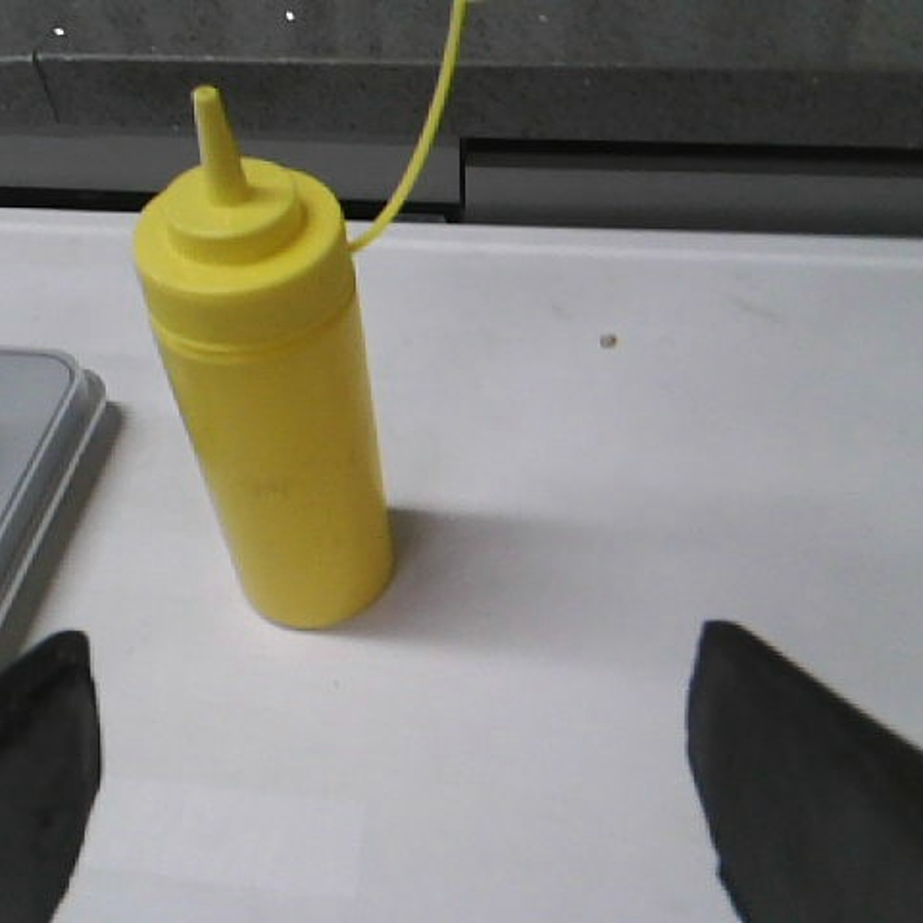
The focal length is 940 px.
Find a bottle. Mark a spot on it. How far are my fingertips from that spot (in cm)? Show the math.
Where the fingertips would meet: pixel (416, 699), depth ≈ 11.7 cm
Bottle: pixel (247, 270), depth ≈ 25.2 cm
Forward = object depth − fingertip depth = 25.2 − 11.7 = 13.5 cm
Right of the fingertips ≈ -4.2 cm
Down from the fingertips ≈ -7.7 cm
Total distance = √(forward² + right² + down²) = √(13.5² + (-4.2)² + (-7.7)²) = 16.1 cm
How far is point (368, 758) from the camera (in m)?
0.332
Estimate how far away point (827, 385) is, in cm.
43.6
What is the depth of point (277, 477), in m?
0.299
